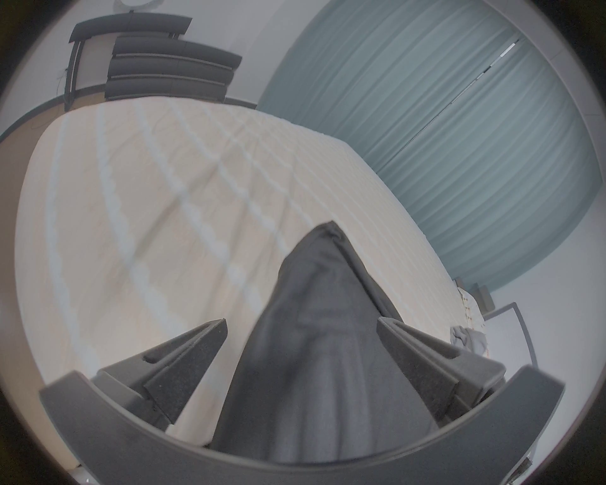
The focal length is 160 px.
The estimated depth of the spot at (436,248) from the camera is 1259 mm.
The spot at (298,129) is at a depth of 572 mm.
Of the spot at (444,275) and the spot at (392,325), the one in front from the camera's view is the spot at (392,325).
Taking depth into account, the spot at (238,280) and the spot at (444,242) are 1719 mm apart.
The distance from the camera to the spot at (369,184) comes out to 698 mm.
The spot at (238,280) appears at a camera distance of 151 mm.
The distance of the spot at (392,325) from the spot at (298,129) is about 702 mm.
